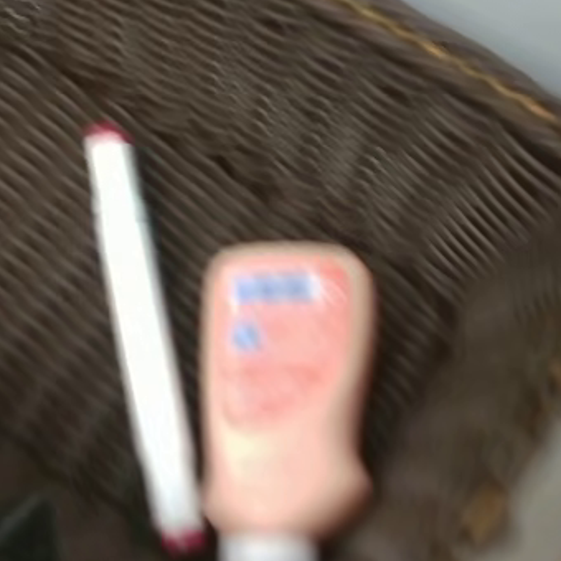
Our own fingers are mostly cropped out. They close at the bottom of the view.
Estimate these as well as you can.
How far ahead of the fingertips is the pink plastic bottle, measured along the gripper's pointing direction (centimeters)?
17.1 cm.
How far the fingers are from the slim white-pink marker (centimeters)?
22.6 cm.
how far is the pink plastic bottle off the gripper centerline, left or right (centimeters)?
Left: 3.1 cm.
